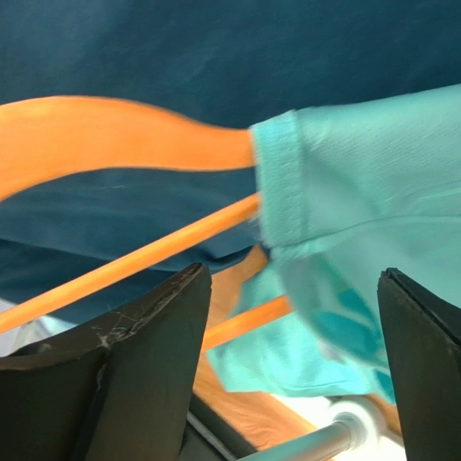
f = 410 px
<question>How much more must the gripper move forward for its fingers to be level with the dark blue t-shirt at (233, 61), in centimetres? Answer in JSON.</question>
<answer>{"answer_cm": 8.1}</answer>
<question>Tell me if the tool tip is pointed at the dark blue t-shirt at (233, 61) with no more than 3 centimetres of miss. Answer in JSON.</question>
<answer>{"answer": false}</answer>
